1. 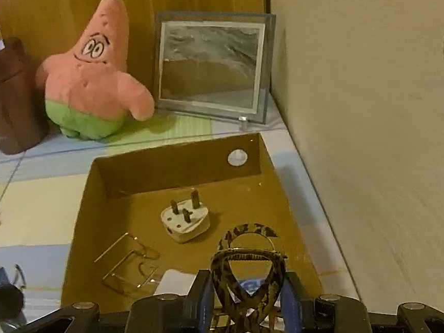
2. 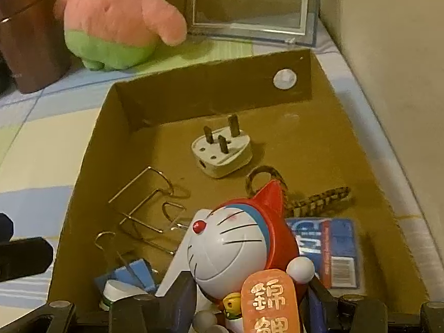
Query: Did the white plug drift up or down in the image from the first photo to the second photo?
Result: Up.
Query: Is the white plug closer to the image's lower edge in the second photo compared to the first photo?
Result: No.
